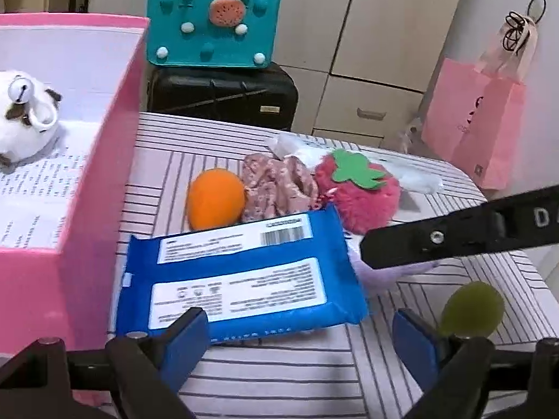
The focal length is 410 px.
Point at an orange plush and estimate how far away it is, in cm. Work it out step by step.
Pixel: (217, 195)
Opposite edges: (187, 202), (244, 193)
Span in pixels = √((244 - 187)² + (202 - 193)²) = 58 px
Physical span ≈ 4.0 cm
Depth = focal length · physical span / span in pixels = 410 · 4.0 / 58 = 28.3 cm
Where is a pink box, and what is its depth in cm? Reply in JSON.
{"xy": [64, 305], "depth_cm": 10.9}
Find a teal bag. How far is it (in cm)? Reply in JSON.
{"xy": [205, 22], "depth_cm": 81.2}
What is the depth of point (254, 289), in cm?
21.0
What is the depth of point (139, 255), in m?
0.237
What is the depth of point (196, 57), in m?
0.863
